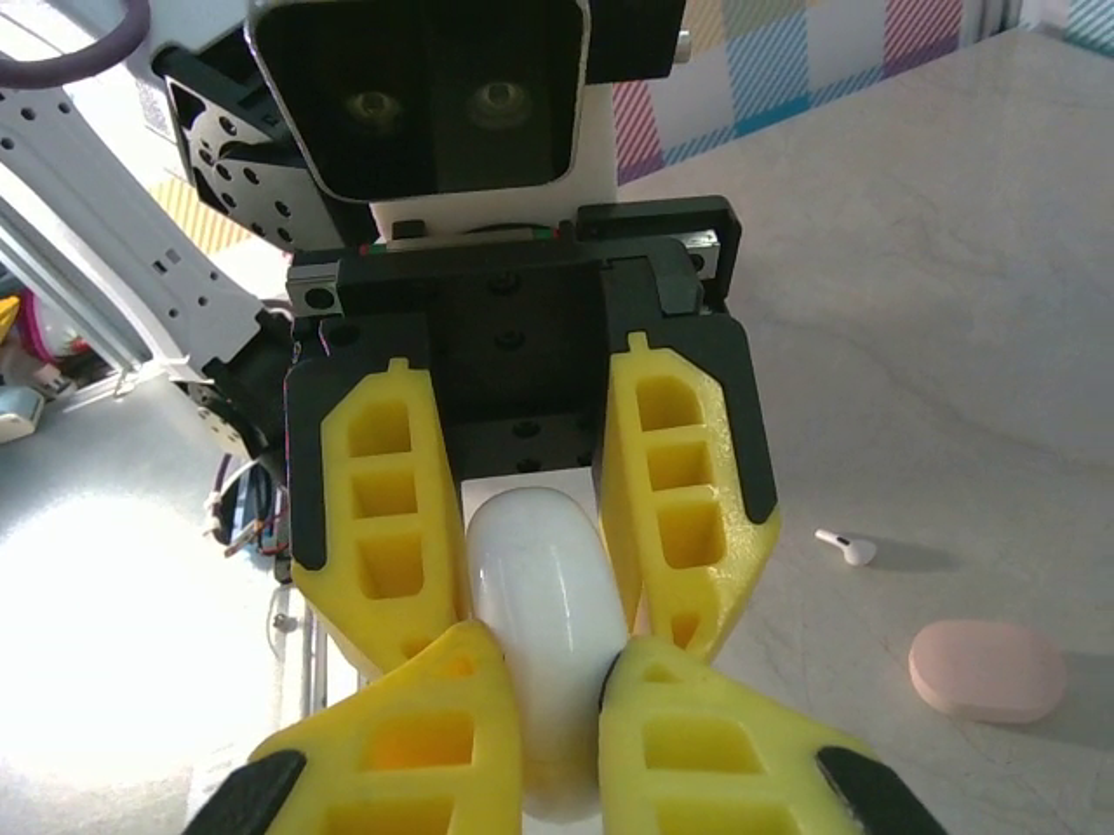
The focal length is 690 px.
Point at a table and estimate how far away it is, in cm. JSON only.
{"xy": [975, 348], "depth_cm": 44.4}
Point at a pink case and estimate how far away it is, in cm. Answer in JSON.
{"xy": [987, 670], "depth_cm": 29.9}
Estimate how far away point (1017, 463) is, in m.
0.384
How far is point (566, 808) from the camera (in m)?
0.085
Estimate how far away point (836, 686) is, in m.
0.336
